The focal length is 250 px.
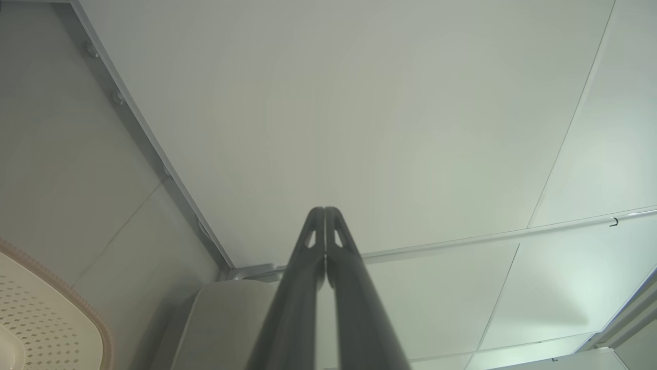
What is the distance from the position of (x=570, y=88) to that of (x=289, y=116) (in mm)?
671

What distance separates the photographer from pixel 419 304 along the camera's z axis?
1099mm

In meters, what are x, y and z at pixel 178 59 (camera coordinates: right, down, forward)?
(-0.321, -0.257, 0.530)

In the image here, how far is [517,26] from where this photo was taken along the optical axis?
0.492 meters

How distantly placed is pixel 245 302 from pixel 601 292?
4.921ft

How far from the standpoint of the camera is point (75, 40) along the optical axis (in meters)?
0.507

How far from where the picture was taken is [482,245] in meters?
0.871

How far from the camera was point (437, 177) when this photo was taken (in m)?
0.724

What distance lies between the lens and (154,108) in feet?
1.961

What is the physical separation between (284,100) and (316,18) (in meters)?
0.187

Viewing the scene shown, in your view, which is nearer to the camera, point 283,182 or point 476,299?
point 283,182

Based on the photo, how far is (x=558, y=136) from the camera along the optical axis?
2.088 ft

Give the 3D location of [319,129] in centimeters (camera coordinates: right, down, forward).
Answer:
(-2.1, -12.4, 63.6)

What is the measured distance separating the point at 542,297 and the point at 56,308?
155.9 cm

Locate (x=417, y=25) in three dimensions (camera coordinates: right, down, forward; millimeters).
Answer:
(179, -307, 493)

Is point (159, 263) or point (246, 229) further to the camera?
point (246, 229)

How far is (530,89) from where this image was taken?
0.568 metres

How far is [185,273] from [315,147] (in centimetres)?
56.6

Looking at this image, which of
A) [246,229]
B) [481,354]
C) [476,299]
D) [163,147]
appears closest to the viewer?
[163,147]

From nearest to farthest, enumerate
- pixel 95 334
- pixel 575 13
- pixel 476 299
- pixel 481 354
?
pixel 95 334, pixel 575 13, pixel 476 299, pixel 481 354

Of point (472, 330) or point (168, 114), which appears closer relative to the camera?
point (168, 114)

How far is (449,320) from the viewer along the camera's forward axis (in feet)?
3.887

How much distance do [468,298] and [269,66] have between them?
3.931 feet
